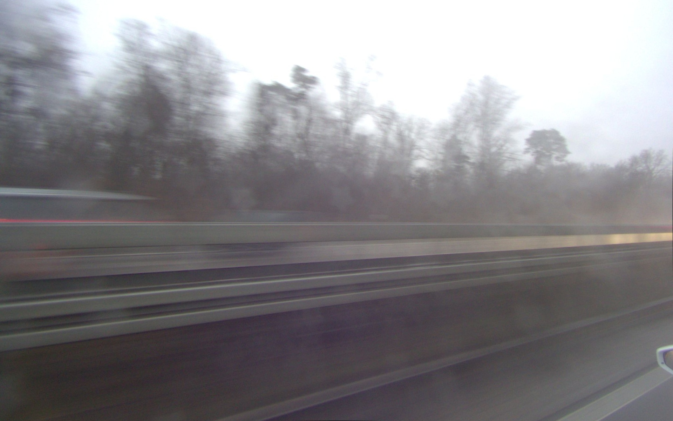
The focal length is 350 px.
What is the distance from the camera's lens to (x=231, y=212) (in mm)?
3401

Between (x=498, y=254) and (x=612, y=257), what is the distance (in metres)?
2.66

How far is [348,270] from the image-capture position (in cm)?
442

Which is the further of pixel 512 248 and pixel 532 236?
pixel 512 248

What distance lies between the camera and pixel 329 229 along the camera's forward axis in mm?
3767

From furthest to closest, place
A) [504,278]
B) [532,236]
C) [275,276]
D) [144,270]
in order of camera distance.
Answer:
1. [532,236]
2. [504,278]
3. [275,276]
4. [144,270]

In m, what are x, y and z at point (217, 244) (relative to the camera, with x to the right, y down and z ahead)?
(-1.11, 0.27, 3.15)

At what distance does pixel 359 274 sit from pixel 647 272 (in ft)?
19.9

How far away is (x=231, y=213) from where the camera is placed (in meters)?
3.30

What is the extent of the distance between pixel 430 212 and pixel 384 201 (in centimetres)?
551

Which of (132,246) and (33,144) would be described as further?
(33,144)

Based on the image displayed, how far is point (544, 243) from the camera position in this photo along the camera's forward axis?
5.98 metres

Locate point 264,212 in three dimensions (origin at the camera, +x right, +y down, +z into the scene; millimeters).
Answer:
(-751, -3, 3487)

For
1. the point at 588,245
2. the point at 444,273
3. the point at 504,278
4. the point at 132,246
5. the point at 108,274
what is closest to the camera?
the point at 132,246

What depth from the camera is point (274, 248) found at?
354cm

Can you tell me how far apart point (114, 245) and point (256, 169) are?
36065mm

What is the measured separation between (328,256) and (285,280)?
0.82m

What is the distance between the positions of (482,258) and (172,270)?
452 cm

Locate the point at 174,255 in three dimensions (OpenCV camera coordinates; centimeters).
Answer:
(-151, 38, 317)

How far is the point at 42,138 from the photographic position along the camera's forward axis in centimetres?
2291

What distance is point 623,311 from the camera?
522 centimetres

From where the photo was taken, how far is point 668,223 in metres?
8.98

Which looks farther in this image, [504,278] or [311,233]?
[504,278]
